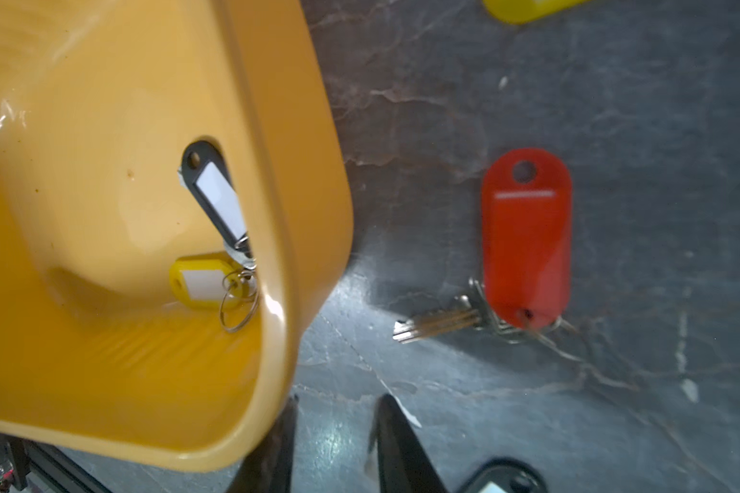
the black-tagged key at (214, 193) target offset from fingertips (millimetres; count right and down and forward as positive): [-48, -41, 53]
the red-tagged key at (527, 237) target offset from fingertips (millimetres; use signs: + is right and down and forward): [54, -42, 19]
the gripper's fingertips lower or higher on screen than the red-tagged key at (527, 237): lower
